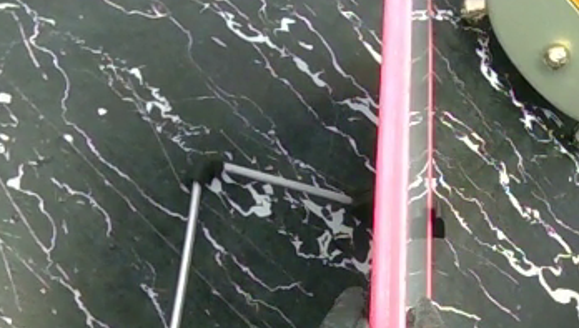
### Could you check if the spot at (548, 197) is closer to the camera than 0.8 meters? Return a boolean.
true

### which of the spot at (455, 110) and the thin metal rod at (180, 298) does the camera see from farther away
spot at (455, 110)

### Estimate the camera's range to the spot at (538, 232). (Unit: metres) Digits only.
0.553

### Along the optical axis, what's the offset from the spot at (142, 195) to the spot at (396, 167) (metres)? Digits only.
-0.274

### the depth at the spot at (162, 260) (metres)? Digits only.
0.391

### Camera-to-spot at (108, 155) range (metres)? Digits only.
0.409

